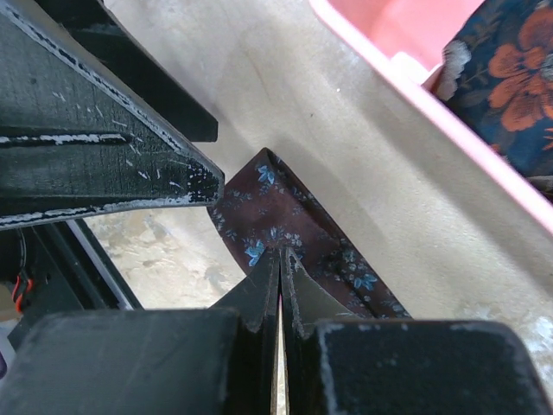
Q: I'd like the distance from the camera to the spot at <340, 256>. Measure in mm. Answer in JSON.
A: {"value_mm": 194}
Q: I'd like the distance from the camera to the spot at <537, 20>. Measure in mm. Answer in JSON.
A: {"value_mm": 92}
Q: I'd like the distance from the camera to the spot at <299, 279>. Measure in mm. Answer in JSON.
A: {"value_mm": 107}
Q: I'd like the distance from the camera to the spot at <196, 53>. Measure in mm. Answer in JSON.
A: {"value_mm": 224}
